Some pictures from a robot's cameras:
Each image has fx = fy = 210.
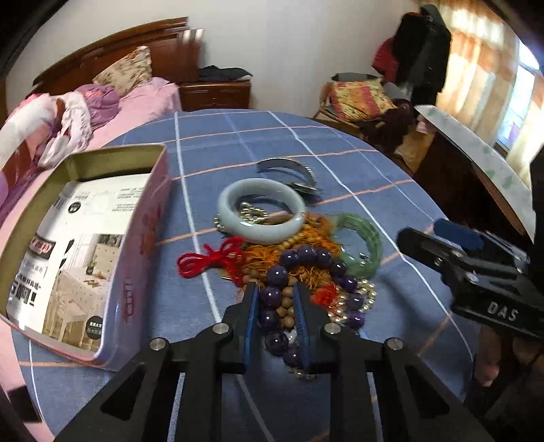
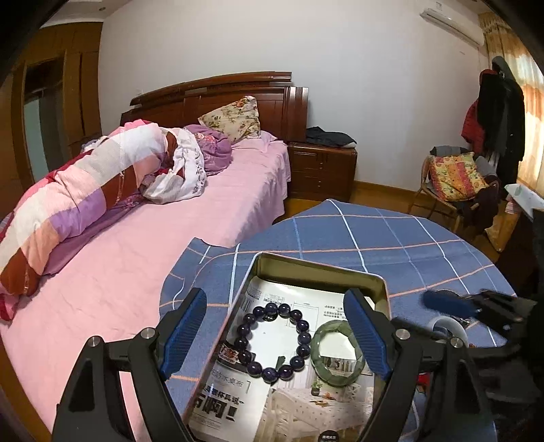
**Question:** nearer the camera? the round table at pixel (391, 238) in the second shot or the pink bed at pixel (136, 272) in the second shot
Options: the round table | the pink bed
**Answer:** the round table

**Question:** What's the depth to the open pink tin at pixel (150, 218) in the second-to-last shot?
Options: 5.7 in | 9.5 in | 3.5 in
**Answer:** 5.7 in

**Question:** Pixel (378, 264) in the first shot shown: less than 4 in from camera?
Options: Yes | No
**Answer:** No

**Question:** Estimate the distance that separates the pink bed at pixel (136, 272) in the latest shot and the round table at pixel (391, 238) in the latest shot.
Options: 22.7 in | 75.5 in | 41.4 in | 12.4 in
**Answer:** 22.7 in

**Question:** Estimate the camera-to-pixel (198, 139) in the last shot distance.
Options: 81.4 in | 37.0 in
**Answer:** 37.0 in

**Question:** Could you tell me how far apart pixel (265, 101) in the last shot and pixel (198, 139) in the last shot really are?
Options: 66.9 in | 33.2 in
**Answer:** 33.2 in

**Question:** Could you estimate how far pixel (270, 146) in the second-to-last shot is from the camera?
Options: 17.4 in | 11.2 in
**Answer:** 11.2 in

